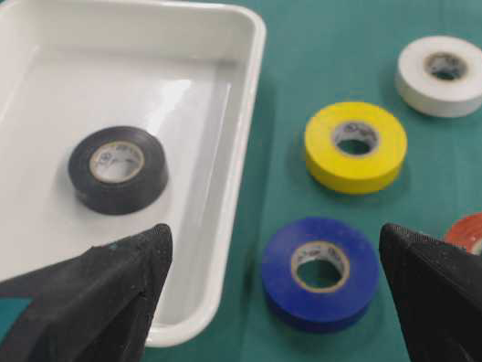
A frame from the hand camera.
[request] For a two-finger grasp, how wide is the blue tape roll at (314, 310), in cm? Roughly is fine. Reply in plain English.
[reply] In reality, the blue tape roll at (314, 310) is 7 centimeters wide.
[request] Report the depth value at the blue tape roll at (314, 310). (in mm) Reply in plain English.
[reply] In camera coordinates, the blue tape roll at (314, 310) has a depth of 350 millimeters.
